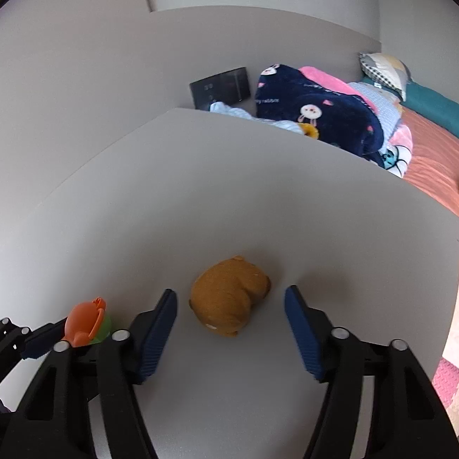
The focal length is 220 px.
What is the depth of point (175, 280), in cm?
14.5
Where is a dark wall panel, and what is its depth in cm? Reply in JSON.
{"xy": [220, 87], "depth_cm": 40.1}
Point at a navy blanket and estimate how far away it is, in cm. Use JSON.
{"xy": [319, 109], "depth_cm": 34.1}
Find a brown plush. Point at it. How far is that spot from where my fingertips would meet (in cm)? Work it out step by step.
Where the fingertips would meet: pixel (232, 297), depth ≈ 12.9 cm
Brown plush: pixel (229, 295), depth ≈ 10.7 cm
Forward = object depth - fingertip depth = 10.7 - 12.9 = -2.2 cm
Right of the fingertips ≈ -0.2 cm
Down from the fingertips ≈ -0.7 cm
Distance = √(forward² + right² + down²) = √((-2.2)² + (-0.2)² + (-0.7)²) = 2.3 cm
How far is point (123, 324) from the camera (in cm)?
13.0
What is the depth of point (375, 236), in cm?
14.2
